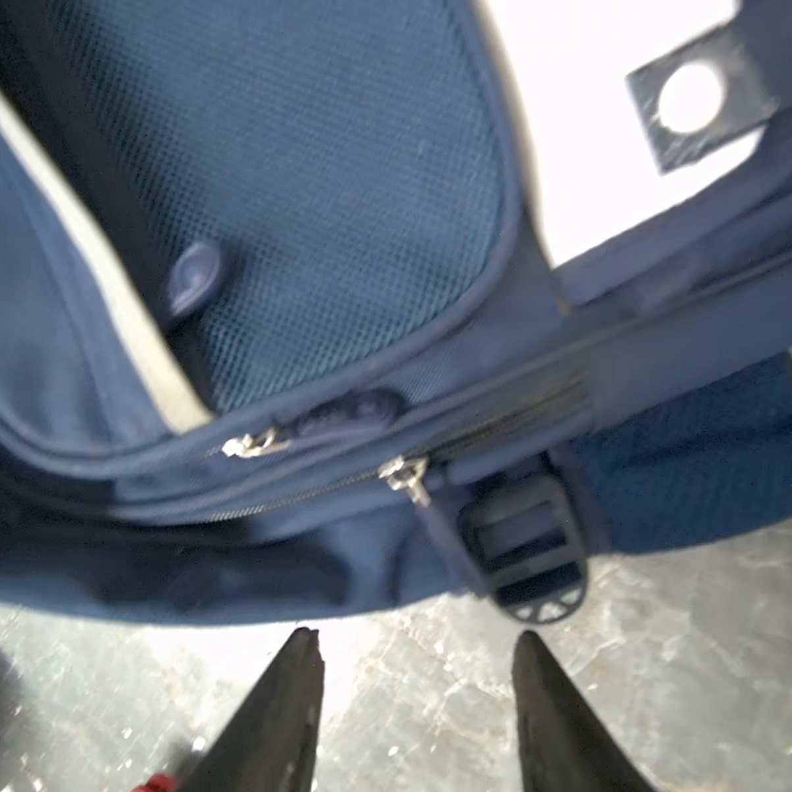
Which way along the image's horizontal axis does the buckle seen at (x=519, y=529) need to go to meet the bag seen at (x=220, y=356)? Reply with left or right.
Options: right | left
left
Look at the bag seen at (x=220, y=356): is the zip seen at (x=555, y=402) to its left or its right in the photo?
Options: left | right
right
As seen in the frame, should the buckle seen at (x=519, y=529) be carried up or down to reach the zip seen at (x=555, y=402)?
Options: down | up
up
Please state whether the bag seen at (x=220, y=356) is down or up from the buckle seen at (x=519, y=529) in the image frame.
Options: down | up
up
